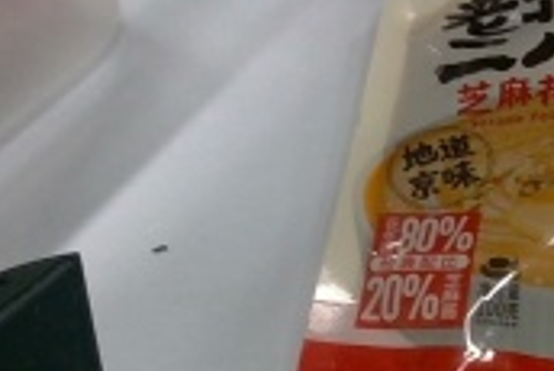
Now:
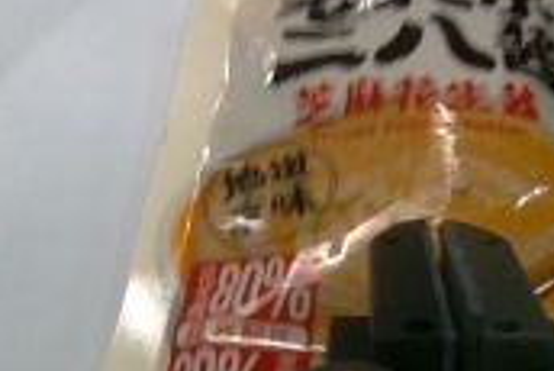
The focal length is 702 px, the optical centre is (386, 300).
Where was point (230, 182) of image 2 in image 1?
[408, 156]
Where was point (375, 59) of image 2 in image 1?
[523, 62]
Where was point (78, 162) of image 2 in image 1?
[292, 142]
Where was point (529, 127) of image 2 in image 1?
out of view
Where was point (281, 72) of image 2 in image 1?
[448, 73]
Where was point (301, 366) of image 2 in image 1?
[463, 286]
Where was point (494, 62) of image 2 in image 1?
out of view
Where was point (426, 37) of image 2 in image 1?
out of view
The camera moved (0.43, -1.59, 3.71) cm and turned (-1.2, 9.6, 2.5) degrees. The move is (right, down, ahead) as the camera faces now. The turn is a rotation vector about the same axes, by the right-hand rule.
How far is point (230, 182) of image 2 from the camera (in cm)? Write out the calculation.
In image 1: (408, 156)
Lens distortion: small
With the camera's turn undone = (408, 156) rotated by (1.2, -9.6, -2.5) degrees = (283, 141)
Parallax in x = 283 − 230 = 53 px
Pixels from centre = 283 − 386 = -103 px
Depth = (focal length × move right − pixels from centre × move ahead) / parallax = (702 × 0.43 − (-103) × 3.71) / 53 = (301.86 − (-382.13)) / 53 = 683.99 / 53 = 12.9 cm
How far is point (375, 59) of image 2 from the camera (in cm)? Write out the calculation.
In image 1: (523, 62)
Lens distortion: small
With the camera's turn undone = (523, 62) rotated by (1.2, -9.6, -2.5) degrees = (394, 47)
Parallax in x = 394 − 375 = 19 px
Pixels from centre = 394 − 386 = 8 px
Depth = (focal length × move right − pixels from centre × move ahead) / parallax = (702 × 0.43 − 8 × 3.71) / 19 = (301.86 − 29.68) / 19 = 272.18 / 19 = 14.3 cm
